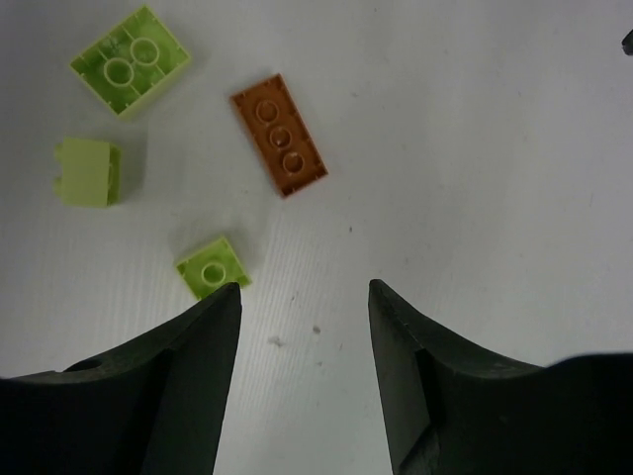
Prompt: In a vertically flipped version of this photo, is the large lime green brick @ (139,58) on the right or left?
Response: left

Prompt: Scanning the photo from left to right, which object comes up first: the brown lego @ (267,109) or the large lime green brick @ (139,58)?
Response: the large lime green brick

